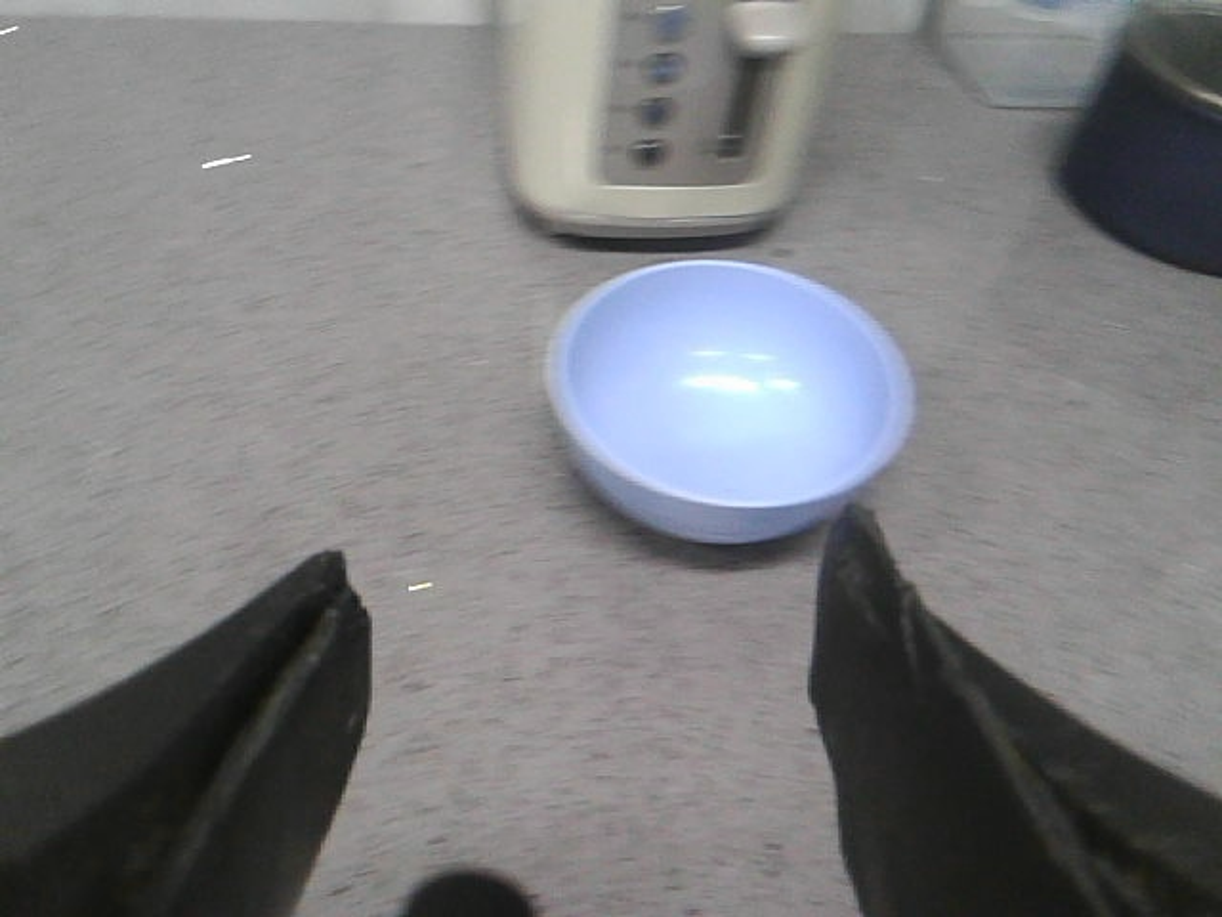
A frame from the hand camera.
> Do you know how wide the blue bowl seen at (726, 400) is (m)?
0.132 meters
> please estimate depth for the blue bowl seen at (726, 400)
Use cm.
40.4 centimeters
